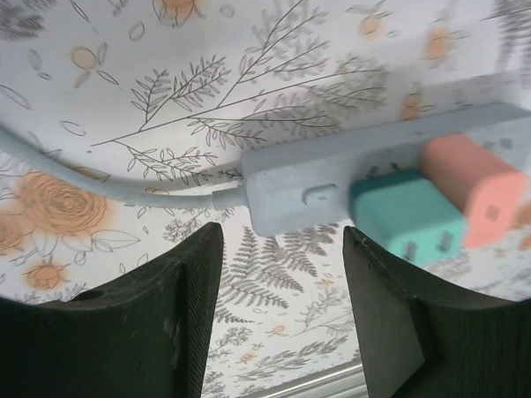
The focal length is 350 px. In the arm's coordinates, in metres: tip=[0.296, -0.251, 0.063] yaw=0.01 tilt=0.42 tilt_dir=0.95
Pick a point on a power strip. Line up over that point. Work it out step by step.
Power strip: pixel (298, 182)
Going straight down, the gripper lands at: (266, 194)
Gap right in the picture ≈ 0.017 m
Gap up in the picture ≈ 0.004 m
Picture right, in the arm's axes = (cos(yaw), sin(yaw)) = (cos(0.01), sin(0.01)) = (1.000, 0.010)
Picture up, in the arm's axes = (-sin(yaw), cos(yaw)) = (-0.010, 1.000)
Move = gap right × picture right + gap up × picture up = 0.017 × (1.000, 0.010) + 0.004 × (-0.010, 1.000) = (0.017, 0.004) m
Goal = tip + move = (0.296, -0.251) + (0.017, 0.004) = (0.313, -0.247) m
Length of the move = √(0.017² + 0.004²) = 0.017 m
Lined up already (within 0.02 m)? 0.017 < 0.02, so yes
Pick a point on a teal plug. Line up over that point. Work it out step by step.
Teal plug: pixel (399, 208)
Going straight down, the gripper lands at: (266, 194)
Gap right in the picture ≈ 0.057 m
Gap up in the picture ≈ 0.000 m
Picture right, in the arm's axes = (cos(yaw), sin(yaw)) = (cos(0.01), sin(0.01)) = (1.000, 0.010)
Picture up, in the arm's axes = (-sin(yaw), cos(yaw)) = (-0.010, 1.000)
Move = gap right × picture right + gap up × picture up = 0.057 × (1.000, 0.010) + 0.000 × (-0.010, 1.000) = (0.057, 0.001) m
Goal = tip + move = (0.296, -0.251) + (0.057, 0.001) = (0.353, -0.250) m
Length of the move = √(0.057² + 0.001²) = 0.057 m
Lined up already (within 0.02 m)? 0.057 ≥ 0.02, so no
